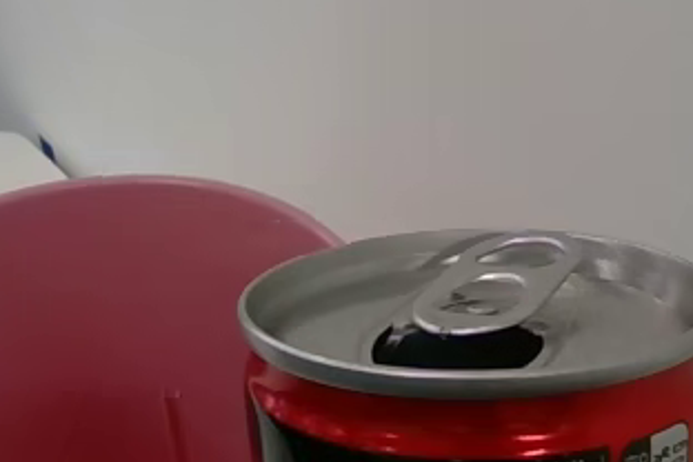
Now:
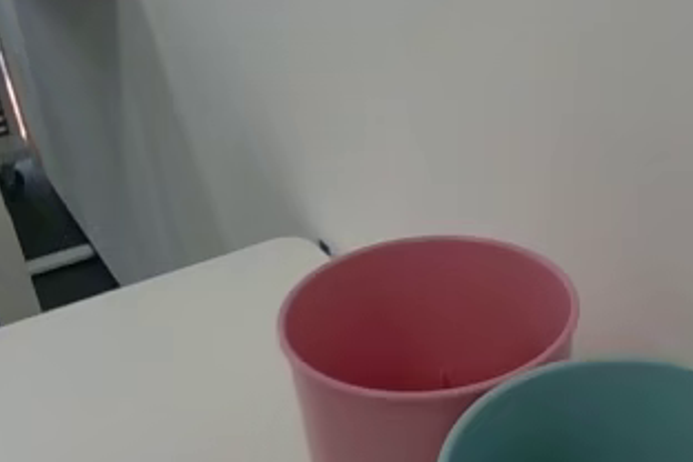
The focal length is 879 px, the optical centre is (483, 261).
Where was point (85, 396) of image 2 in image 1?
out of view
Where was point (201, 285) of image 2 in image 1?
out of view
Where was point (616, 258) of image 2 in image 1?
[442, 215]
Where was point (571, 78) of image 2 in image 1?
out of view
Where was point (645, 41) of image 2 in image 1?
out of view
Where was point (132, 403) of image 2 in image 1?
out of view
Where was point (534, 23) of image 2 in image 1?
out of view
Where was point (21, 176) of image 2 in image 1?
out of view
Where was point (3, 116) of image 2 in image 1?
out of view
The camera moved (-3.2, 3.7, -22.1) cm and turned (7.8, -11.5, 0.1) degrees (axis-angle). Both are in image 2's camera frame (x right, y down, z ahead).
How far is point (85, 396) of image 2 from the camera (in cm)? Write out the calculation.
Match in image 1: out of view, so can't triangulate
Depth by eye ~ 77.9 cm
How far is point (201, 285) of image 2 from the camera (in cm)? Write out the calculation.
Match in image 1: out of view, so can't triangulate
Depth by eye ~ 94.7 cm
